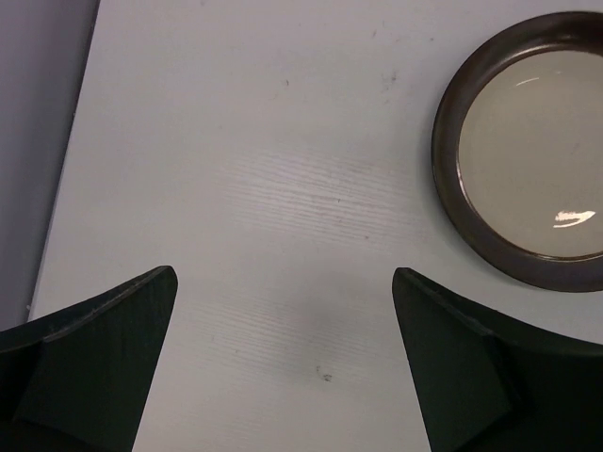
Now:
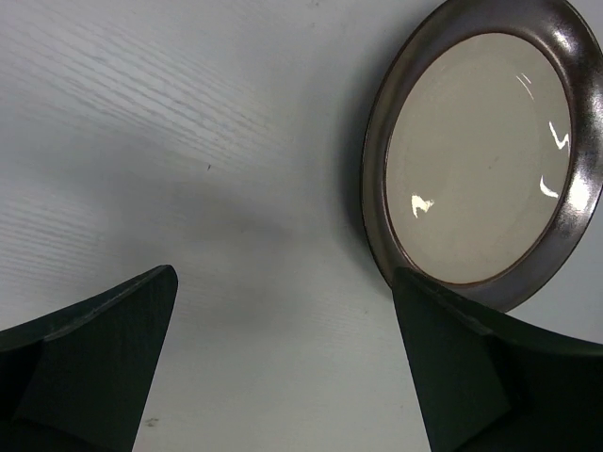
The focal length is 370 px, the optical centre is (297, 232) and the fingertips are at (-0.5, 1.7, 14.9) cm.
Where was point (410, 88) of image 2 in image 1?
[463, 117]
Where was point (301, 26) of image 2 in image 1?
[380, 105]
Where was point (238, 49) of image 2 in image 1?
[343, 131]
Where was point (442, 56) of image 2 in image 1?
[486, 87]
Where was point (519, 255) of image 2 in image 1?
out of view
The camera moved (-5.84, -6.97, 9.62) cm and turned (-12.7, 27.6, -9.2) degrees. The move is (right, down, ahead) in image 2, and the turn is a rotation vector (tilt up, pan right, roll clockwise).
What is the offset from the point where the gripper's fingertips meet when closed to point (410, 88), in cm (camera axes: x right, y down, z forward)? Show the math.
Match in image 1: (463, 117)
Lens distortion: small
Without the rotation = (463, 117) rotated by (12.7, -27.6, 9.2) degrees = (303, 50)
Shift in x = 303 − 410 = -107 px
Pixels from centre = 303 − 297 = 6 px
Depth = (focal length × move right − pixels from centre × move ahead) / shift = (370 × (-5.84) − 6 × 9.62) / (-107) = (-2160.8 − 57.72) / (-107) = -2218.52 / (-107) = 20.7 cm
Right of the camera = (x − centre x) × depth / focal length = (410 − 297) × 20.7 / 370 = 6.3 cm
Down from the camera = (y − centre y) × depth / focal length = (88 − 232) × 20.7 / 370 = -8.1 cm
From the fingertips = (right, down, depth) − fingertips = (6.3, -8.1, 20.7) − (-0.5, 1.7, 14.9) = (6.8, -9.8, 5.8) cm
Between the fingers? no
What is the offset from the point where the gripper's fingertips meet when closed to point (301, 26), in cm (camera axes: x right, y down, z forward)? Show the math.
Match in image 1: (380, 105)
Lens distortion: small
Without the rotation = (380, 105) rotated by (12.7, -27.6, 9.2) degrees = (226, 6)
Shift in x = 226 − 301 = -75 px
Pixels from centre = 226 − 297 = -71 px
Depth = (focal length × move right − pixels from centre × move ahead) / shift = (370 × (-5.84) − (-71) × 9.62) / (-75) = (-2160.8 − (-683.02)) / (-75) = -1477.78 / (-75) = 19.7 cm
Right of the camera = (x − centre x) × depth / focal length = (301 − 297) × 19.7 / 370 = 0.2 cm
Down from the camera = (y − centre y) × depth / focal length = (26 − 232) × 19.7 / 370 = -11.0 cm
From the fingertips = (right, down, depth) − fingertips = (0.2, -11.0, 19.7) − (-0.5, 1.7, 14.9) = (0.7, -12.7, 4.8) cm
Between the fingers? no
